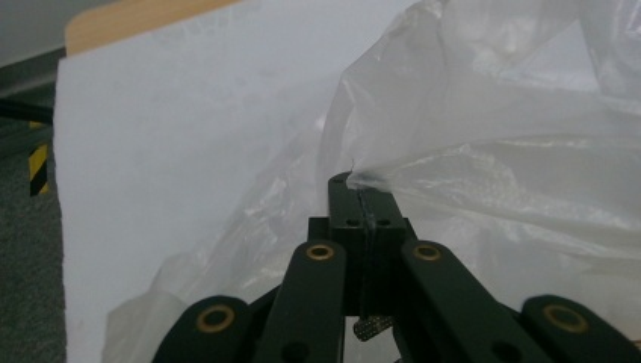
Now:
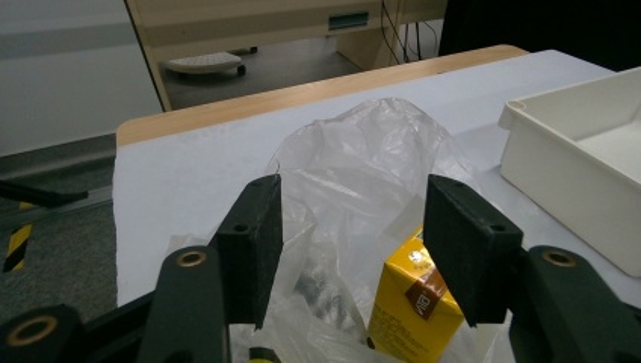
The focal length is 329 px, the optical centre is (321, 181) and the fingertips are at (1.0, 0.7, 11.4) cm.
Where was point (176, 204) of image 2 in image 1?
[157, 161]
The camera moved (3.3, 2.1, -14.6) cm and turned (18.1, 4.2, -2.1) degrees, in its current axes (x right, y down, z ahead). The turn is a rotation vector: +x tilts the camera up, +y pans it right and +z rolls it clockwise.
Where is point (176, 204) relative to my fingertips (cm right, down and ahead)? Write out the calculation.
In image 1: (157, 161)
Lens distortion: small
Corrected for the turn = (157, 161) rotated by (-18.1, -4.2, 2.1) degrees = (119, 261)
Shift in x = 119 - 176 = -57 px
Pixels from centre = 119 - 321 = -202 px
Depth = (focal length × move right - pixels from centre × move ahead) / shift = (329 × 3.3 - (-202) × (-14.6)) / (-57) = (1085.7 - 2949.2) / (-57) = -1863.5 / (-57) = 32.7 cm
Right of the camera = (x - centre x) × depth / focal length = (176 - 321) × 32.7 / 329 = -14.4 cm
Down from the camera = (y - centre y) × depth / focal length = (204 - 181) × 32.7 / 329 = 2.3 cm
From the fingertips = (right, down, depth) - fingertips = (-14.4, 2.3, 32.7) - (1.0, 0.7, 11.4) = (-15.4, 1.6, 21.3) cm
Would closing now pinch that exact spot? no
